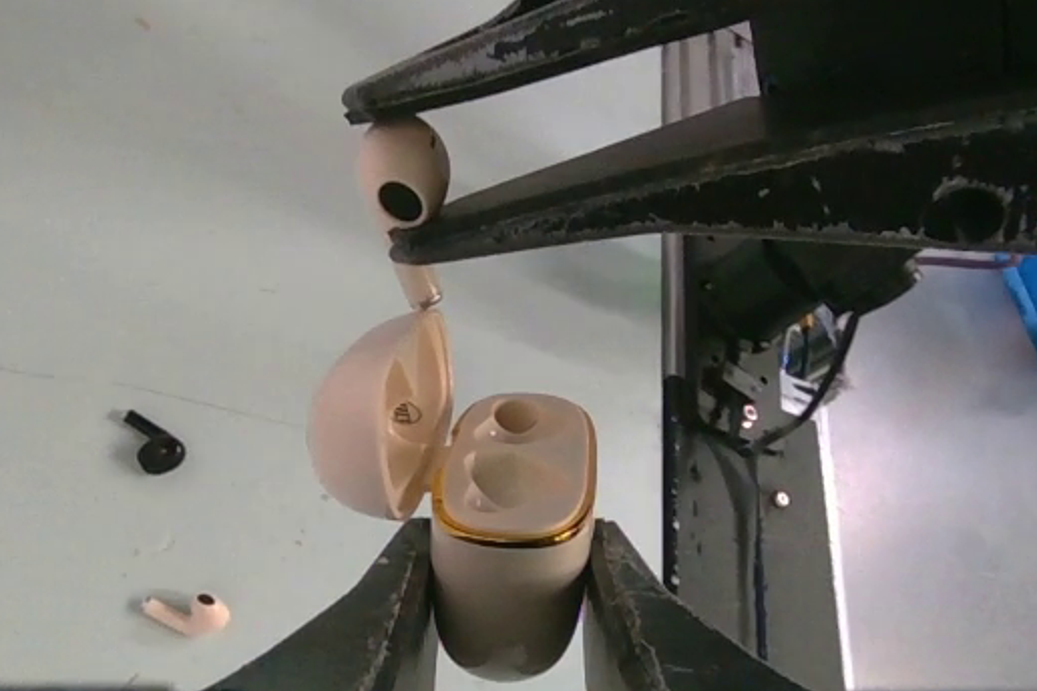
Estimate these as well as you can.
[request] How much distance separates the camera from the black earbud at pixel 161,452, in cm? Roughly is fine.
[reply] That's 35 cm.
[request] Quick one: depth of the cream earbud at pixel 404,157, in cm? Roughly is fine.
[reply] Approximately 12 cm.
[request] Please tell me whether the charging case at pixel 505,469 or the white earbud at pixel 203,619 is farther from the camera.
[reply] The white earbud is deeper.
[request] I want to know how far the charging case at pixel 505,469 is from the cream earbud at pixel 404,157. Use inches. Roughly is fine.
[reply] I get 2 in.
